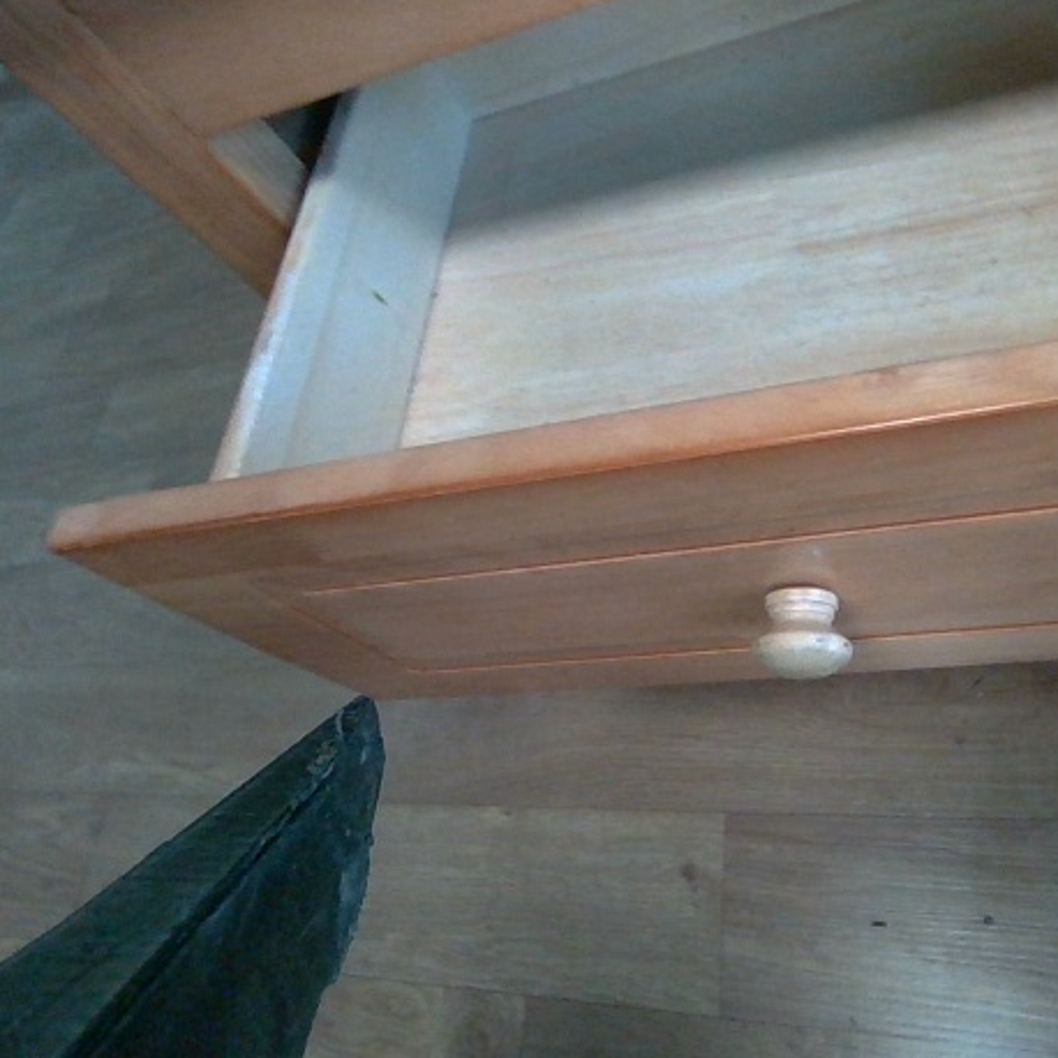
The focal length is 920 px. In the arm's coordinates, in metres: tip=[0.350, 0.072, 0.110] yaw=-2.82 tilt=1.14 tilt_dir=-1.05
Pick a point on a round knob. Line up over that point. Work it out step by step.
Round knob: at (805, 634)
Spot straight below the gripper: (1026, 1023)
Gap right in the picture ≈ -0.017 m
Gap up in the picture ≈ 0.060 m
Picture right, in the arm's axes = (cos(yaw), sin(yaw)) = (cos(-2.82), sin(-2.82)) = (-0.949, -0.316)
Picture up, in the arm's axes = (-sin(yaw), cos(yaw)) = (0.316, -0.949)
Move = gap right × picture right + gap up × picture up = -0.017 × (-0.949, -0.316) + 0.060 × (0.316, -0.949) = (0.035, -0.052) m
Target = tip + move = (0.350, 0.072) + (0.035, -0.052) = (0.385, 0.020) m
Length of the move = √(0.035² + (-0.052)²) = 0.063 m
Already lined up (within 0.02 m)? 0.063 ≥ 0.02, so no
